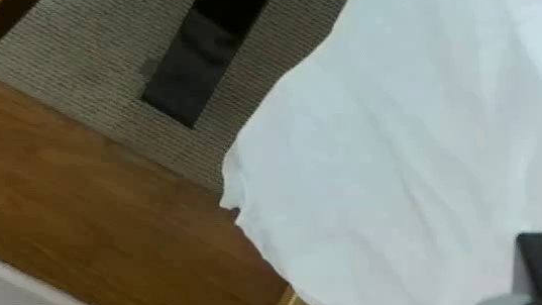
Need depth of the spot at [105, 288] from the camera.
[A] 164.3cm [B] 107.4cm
B
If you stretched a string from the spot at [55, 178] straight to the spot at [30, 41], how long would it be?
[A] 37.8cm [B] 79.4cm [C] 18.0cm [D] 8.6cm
C
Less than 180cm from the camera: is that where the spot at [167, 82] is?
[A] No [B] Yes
B
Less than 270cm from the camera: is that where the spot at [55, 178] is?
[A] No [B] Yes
B
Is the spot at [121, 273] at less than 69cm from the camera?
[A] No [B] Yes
A
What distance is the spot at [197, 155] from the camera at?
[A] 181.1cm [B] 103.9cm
B
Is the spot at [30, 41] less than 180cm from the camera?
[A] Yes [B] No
A
